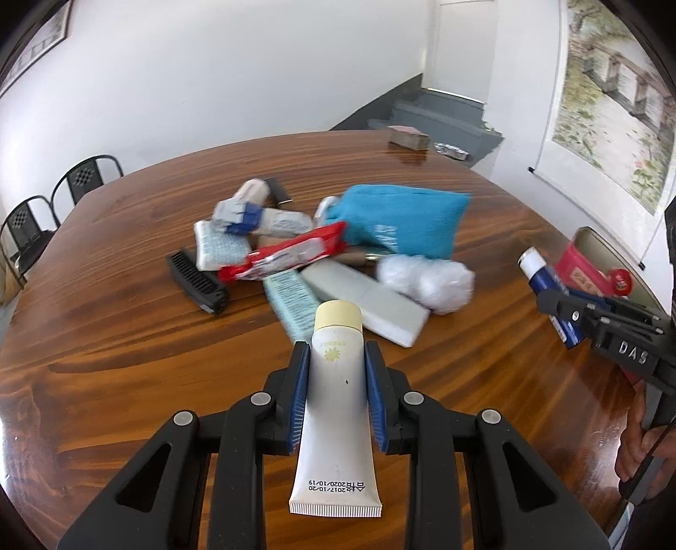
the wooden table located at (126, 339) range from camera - 7 in
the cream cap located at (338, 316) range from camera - 5 in
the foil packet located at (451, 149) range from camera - 46 in
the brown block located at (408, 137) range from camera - 22 in
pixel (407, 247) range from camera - 8 in
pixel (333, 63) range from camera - 52 in
